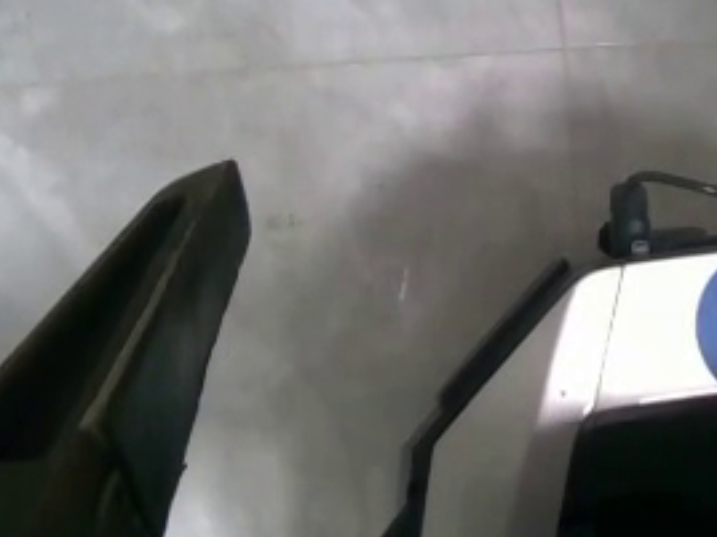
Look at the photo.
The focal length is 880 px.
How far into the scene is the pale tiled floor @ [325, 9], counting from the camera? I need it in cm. 73.8
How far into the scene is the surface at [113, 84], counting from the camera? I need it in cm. 75.1
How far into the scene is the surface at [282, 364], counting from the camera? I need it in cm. 76.1
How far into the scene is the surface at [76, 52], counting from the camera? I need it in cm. 75.0
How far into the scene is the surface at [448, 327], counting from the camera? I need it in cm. 75.3
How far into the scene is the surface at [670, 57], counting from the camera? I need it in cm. 73.2
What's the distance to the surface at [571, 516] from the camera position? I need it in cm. 52.5
